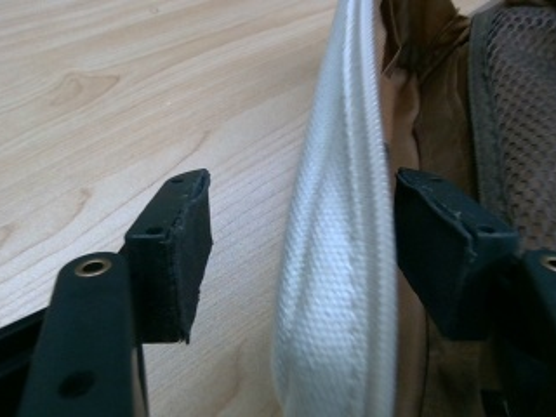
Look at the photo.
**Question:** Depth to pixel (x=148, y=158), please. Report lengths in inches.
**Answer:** Looks like 7.2in.

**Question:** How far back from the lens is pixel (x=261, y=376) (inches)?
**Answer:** The depth is 5.6in.

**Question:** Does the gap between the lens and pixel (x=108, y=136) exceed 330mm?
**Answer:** no

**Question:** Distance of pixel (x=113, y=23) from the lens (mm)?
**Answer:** That's 235mm.

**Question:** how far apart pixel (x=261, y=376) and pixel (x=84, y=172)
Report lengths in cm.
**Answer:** ~12.1cm

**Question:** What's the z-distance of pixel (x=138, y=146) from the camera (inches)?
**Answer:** I'd say 7.4in.

